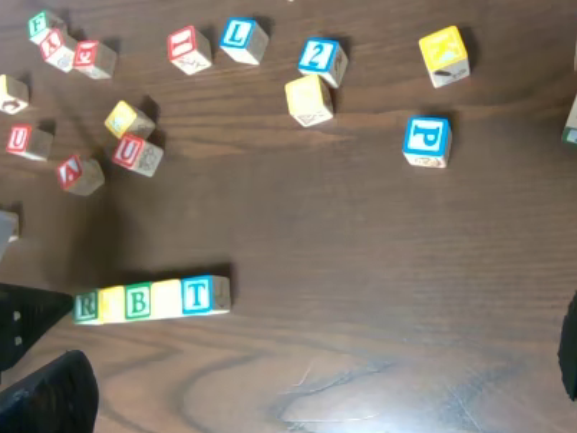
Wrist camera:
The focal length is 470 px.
Tell me whether the yellow block at <444, 50> is left or right of the end effector.
[A] right [B] left
A

How far to go forward till I'm level with the yellow block at <444, 50>?
[A] 17 inches [B] 33 inches [C] 23 inches [D] 12 inches
D

